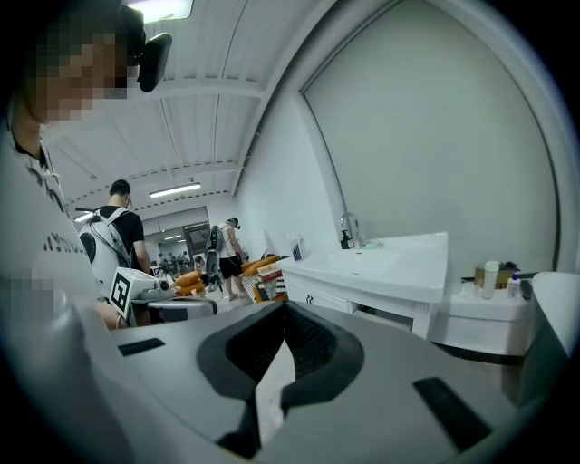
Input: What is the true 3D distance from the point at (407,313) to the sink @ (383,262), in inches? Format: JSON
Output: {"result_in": 10.0}
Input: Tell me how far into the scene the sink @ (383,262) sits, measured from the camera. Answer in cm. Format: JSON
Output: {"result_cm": 53.7}
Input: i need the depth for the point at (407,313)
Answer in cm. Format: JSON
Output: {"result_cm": 31.9}
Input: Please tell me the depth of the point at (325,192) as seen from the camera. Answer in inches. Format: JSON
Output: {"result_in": 44.3}
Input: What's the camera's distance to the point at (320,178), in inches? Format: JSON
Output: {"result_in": 45.0}
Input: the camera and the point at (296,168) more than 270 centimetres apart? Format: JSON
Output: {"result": false}
